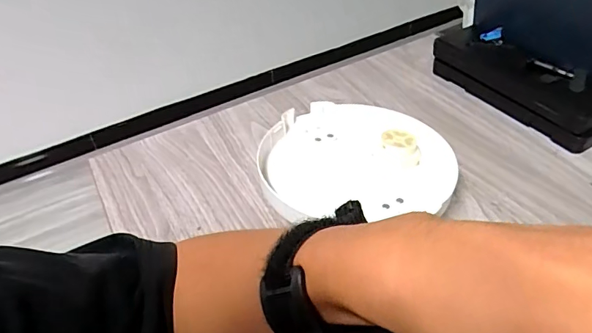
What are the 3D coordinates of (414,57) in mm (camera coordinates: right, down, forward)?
(184, -169, 717)

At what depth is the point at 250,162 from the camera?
57.6 centimetres

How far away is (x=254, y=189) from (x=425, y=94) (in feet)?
0.929

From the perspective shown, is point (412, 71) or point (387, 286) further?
point (412, 71)

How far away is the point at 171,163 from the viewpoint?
58.3cm

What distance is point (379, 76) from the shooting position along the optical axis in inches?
27.82

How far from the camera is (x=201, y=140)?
0.612 m

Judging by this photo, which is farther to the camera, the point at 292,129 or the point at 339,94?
the point at 339,94

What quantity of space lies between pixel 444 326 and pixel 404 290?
1.6cm

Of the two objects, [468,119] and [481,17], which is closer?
[468,119]

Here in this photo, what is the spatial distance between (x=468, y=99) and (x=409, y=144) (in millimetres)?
197

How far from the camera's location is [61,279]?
0.259 meters

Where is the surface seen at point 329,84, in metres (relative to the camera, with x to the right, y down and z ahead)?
(0.049, -0.120, 0.681)

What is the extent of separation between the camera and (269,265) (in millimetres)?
217

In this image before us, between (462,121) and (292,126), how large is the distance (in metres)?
0.223

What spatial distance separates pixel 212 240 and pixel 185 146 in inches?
13.31

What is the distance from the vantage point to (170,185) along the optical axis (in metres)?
0.554

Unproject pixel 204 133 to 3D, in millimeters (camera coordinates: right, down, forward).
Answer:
(-122, -45, 621)

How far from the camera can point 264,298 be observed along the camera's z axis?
8.76 inches

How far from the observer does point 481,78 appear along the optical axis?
0.642 metres

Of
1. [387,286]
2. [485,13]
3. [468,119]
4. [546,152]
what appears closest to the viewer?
[387,286]

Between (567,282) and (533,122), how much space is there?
497 mm

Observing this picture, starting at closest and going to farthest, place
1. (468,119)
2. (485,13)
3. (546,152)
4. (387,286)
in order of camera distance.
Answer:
(387,286), (546,152), (468,119), (485,13)
